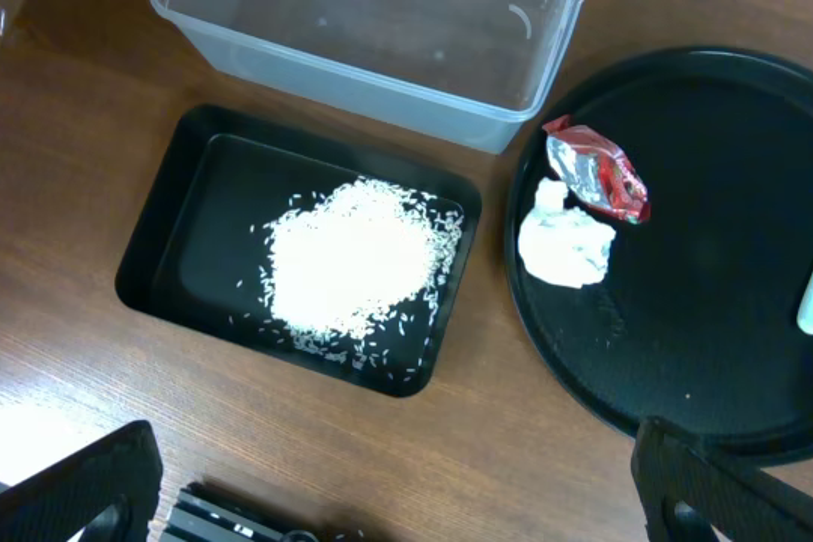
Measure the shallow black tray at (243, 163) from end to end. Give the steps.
True size ≈ 27.3 cm
Edges: (148, 198), (453, 295)
Size in the image = √((453 − 148)² + (295 − 198)²) = 320 px
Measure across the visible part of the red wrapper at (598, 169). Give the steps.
True size ≈ 5.0 cm
Edges: (574, 193), (619, 149)
Size in the image = √((619 − 574)² + (193 − 149)²) = 63 px
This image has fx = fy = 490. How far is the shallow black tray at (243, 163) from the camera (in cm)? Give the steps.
Depth = focal length × true size / size in the image = 490 × 27.3 / 320 = 41.8 cm
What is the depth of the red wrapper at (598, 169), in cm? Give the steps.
Depth = focal length × true size / size in the image = 490 × 5.0 / 63 = 38.9 cm
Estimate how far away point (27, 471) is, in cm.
40.7
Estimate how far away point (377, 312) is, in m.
0.424
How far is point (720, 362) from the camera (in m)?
0.410
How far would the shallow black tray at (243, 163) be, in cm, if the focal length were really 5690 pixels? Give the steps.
Depth = focal length × true size / size in the image = 5690 × 27.3 / 320 = 485.4 cm
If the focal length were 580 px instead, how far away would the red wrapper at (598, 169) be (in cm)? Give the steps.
Depth = focal length × true size / size in the image = 580 × 5.0 / 63 = 46.0 cm
